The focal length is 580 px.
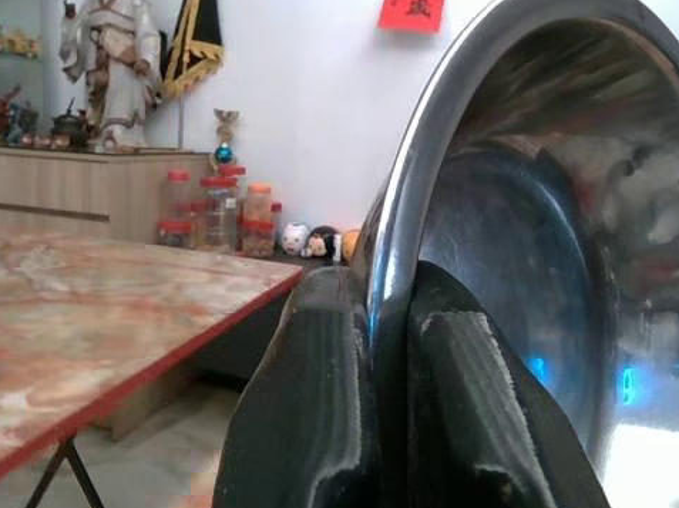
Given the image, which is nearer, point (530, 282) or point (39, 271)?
point (530, 282)

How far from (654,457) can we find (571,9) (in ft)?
0.487

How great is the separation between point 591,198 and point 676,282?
42 millimetres

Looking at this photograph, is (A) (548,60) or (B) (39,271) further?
(B) (39,271)

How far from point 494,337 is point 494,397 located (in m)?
0.010

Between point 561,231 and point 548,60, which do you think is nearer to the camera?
point 548,60

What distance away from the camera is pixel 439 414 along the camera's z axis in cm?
6.5

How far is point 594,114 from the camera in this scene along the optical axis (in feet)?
0.516

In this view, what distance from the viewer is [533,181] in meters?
0.166

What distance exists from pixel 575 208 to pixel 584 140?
0.023 metres

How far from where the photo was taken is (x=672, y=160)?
0.169m

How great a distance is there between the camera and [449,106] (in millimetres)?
85

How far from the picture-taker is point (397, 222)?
82 mm

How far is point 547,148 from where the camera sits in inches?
6.41

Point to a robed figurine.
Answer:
(110, 39)

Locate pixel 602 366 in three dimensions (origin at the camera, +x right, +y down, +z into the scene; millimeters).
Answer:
(88, 38, 194)

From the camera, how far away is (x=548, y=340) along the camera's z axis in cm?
18.0

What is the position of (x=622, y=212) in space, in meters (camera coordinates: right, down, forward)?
(0.089, -0.013, 0.181)
